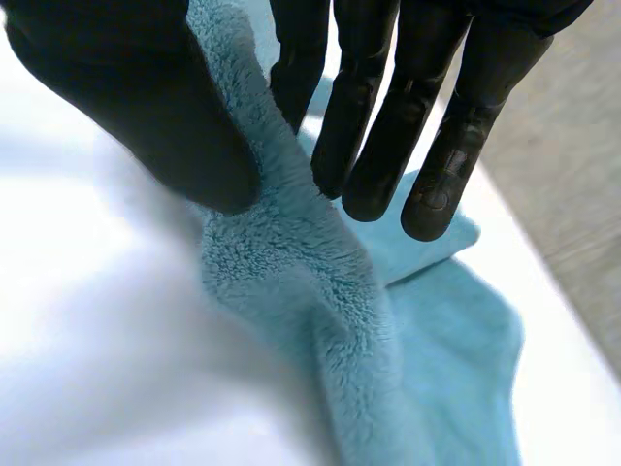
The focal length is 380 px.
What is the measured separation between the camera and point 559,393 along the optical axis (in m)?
0.479

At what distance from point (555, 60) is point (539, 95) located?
0.064 metres

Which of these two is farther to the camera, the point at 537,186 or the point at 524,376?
the point at 537,186

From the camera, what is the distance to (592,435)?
46.7cm

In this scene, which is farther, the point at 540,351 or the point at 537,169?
the point at 537,169

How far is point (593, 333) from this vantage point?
59.2cm

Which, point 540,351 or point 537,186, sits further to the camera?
point 537,186

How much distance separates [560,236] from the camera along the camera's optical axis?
646 mm

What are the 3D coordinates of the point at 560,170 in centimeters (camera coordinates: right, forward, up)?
(44.0, 65.8, 10.3)

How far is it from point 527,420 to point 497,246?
27.4 cm

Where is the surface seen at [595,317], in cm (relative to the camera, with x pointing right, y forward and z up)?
(45.2, 59.3, -13.8)

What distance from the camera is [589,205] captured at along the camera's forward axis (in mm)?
619

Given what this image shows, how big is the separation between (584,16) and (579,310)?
508mm

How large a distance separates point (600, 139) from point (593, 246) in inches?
6.94

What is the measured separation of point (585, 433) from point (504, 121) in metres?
0.541

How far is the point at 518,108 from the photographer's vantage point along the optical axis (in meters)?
0.728

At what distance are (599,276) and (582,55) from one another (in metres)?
0.379

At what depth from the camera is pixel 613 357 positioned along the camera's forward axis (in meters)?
0.570

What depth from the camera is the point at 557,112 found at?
2.214ft

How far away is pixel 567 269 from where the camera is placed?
631 mm

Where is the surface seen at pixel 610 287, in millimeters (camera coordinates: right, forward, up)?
(468, 584, -89)
